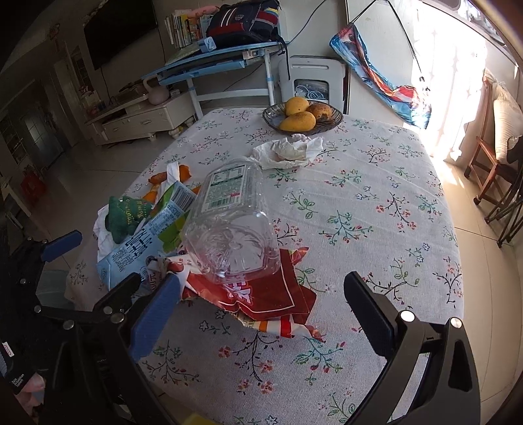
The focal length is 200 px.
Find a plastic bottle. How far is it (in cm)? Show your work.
Position in the image: (227, 233)
Edges: (181, 233), (266, 214)
Apparent span = √((266 − 181)² + (233 − 214)²) = 87 px
Actual span ≈ 5.5 cm
Depth = focal length × actual span / apparent span = 200 × 5.5 / 87 = 12.6 cm
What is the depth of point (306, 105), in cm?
34.2
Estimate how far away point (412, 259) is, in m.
0.16
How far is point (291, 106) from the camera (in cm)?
34.3
